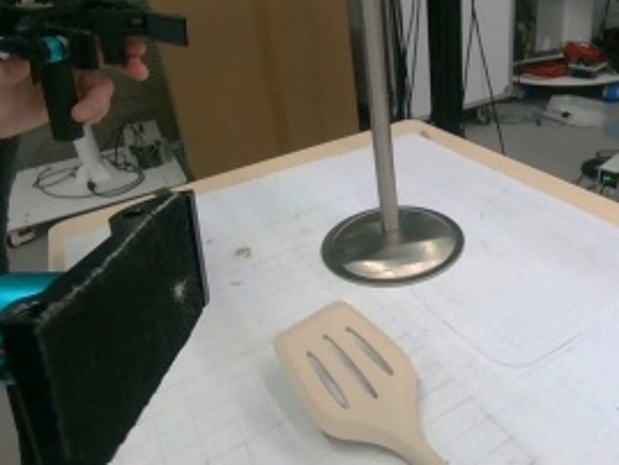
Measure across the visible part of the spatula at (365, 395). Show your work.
True size: about 7.5 cm
Opposite edges: (317, 423), (413, 368)
Apparent size = sqrt((413 - 317)^2 + (423 - 368)^2) = 111 px
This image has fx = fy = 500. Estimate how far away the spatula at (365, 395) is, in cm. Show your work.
Depth = focal length * true size / apparent size = 500 * 7.5 / 111 = 33.8 cm
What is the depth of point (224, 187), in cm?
72.3
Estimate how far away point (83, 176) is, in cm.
219.7
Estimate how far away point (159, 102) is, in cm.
259.8
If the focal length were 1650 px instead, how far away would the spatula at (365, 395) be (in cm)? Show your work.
Depth = focal length * true size / apparent size = 1650 * 7.5 / 111 = 111.5 cm
